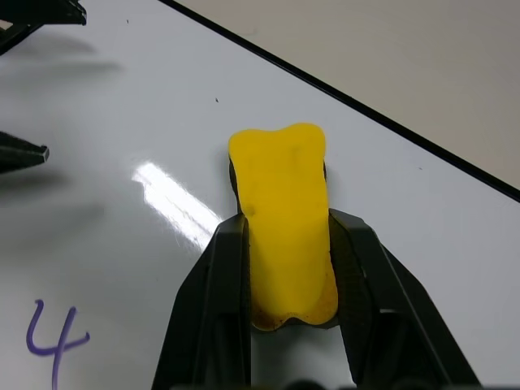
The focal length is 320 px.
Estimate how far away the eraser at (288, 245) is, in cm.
10.2
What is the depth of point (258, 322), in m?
0.089
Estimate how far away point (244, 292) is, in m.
0.068
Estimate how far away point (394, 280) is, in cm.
6.8
